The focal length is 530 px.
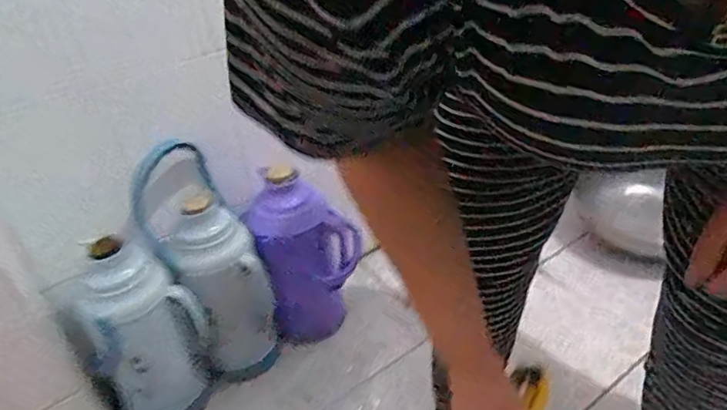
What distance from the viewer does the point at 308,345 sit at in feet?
3.506

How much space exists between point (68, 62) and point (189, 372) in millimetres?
536

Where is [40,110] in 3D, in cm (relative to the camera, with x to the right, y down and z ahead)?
(-41.6, -12.1, 68.0)

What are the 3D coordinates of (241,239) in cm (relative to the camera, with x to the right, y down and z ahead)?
(-21.0, 5.9, 91.0)

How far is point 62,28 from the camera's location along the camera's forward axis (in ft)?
2.260

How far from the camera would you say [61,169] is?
729 mm

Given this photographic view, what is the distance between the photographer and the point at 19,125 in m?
0.649

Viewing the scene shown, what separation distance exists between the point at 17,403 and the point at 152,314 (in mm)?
215

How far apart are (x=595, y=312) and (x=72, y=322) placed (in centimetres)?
93.3

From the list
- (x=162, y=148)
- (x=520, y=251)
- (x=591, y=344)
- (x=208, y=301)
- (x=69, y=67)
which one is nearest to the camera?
(x=520, y=251)

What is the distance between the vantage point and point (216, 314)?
93.1cm

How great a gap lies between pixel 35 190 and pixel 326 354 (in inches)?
23.75

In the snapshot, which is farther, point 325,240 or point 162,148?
point 325,240

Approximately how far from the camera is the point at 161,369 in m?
0.882

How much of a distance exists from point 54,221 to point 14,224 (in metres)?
0.058

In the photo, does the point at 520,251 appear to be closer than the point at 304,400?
Yes

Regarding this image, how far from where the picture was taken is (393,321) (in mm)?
1091

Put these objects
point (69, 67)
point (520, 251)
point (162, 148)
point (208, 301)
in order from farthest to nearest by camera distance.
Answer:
point (208, 301)
point (162, 148)
point (69, 67)
point (520, 251)

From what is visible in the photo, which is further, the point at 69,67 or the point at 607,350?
the point at 607,350

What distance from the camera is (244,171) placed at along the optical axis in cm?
92.5

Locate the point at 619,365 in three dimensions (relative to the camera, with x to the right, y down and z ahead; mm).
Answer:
(468, 293, 965)

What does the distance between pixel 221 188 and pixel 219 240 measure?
0.291ft

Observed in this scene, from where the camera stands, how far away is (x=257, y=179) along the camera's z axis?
3.055 ft
